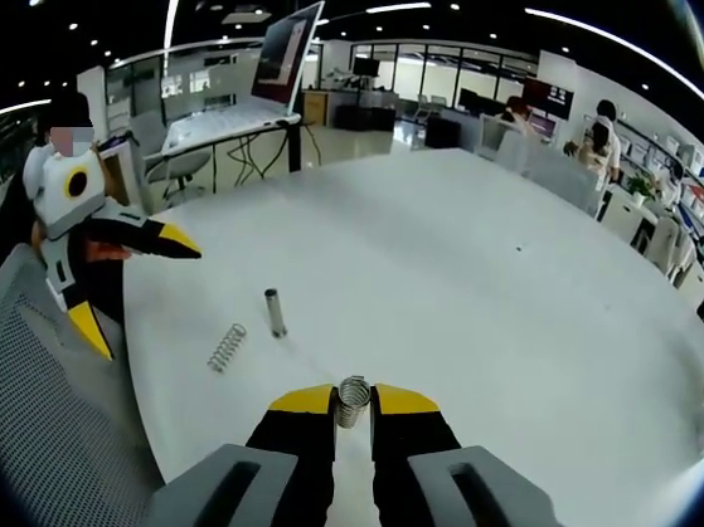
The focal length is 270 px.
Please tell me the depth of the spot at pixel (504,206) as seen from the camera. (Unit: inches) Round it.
~23 in
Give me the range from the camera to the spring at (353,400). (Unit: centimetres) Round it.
~11 cm
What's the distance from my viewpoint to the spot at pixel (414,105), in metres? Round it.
~4.64 m
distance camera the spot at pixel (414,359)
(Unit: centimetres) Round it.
~25 cm
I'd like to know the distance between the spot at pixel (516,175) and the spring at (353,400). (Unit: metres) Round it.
~1.10 m
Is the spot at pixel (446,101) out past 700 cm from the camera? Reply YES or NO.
NO
